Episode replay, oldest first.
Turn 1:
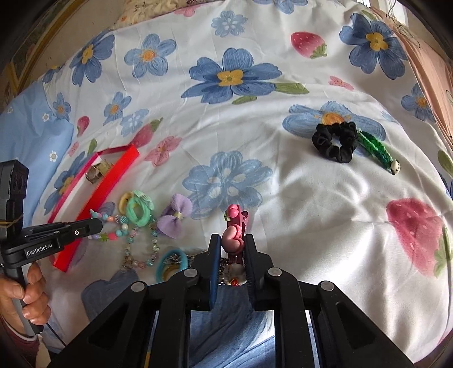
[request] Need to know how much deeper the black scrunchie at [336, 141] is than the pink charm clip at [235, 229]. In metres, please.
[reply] 0.068 m.
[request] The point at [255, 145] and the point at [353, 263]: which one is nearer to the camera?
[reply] The point at [353, 263].
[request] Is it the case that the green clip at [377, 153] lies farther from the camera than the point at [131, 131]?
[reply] No.
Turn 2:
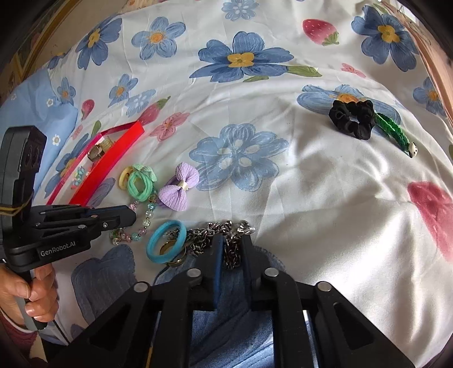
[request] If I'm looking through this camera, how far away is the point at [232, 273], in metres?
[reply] 0.105 m.
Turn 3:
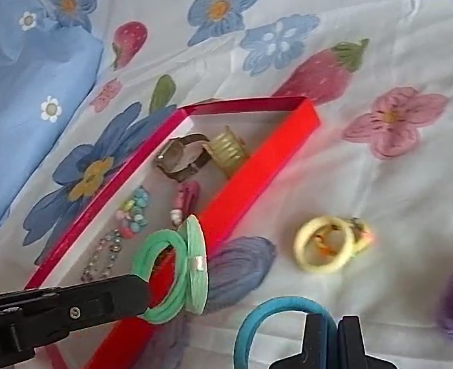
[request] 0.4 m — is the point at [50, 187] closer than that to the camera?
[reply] No.
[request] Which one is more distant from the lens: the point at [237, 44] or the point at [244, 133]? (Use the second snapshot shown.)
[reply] The point at [237, 44].
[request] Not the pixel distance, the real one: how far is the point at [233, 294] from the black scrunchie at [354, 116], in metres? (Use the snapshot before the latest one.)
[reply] 0.223 m.
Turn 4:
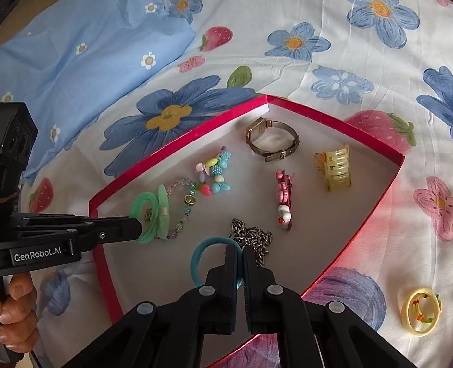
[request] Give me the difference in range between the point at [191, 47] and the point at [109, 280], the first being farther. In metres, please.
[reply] 0.376 m.
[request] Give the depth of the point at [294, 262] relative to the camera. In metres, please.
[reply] 0.129 m.
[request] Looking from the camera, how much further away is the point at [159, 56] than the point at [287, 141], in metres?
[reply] 0.239 m.
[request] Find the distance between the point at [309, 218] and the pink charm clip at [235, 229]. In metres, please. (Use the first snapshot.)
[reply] 0.075 m.
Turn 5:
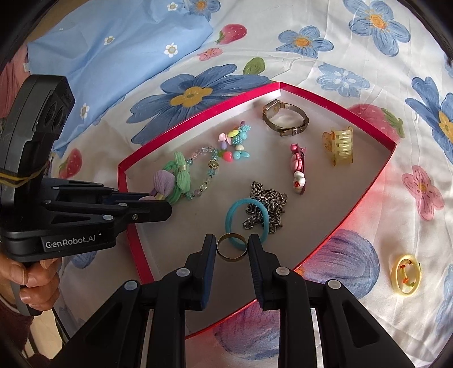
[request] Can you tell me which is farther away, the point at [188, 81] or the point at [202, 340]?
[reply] The point at [188, 81].
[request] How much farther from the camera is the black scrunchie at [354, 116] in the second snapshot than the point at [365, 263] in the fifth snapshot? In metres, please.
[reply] 0.058 m.
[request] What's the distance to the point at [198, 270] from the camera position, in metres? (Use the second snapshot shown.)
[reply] 0.078 m.
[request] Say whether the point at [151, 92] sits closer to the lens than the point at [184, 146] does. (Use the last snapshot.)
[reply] No.
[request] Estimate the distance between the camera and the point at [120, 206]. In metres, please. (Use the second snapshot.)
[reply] 0.152 m.
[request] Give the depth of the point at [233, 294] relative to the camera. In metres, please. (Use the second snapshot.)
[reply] 0.095 m.
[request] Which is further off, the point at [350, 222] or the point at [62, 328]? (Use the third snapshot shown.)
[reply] The point at [350, 222].
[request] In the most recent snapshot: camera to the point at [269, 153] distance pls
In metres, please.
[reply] 0.184 m.
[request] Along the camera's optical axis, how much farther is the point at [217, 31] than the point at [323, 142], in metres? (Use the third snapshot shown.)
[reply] 0.277 m.
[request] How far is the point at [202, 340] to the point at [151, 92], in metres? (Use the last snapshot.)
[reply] 0.462 m.
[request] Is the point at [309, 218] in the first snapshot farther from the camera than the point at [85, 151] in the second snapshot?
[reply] No.
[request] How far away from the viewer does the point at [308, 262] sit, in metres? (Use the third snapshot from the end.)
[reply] 0.214 m.
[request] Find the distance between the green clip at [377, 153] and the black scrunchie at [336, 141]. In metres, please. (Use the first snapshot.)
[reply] 0.063 m.
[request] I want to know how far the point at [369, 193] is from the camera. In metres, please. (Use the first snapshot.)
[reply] 0.148 m.
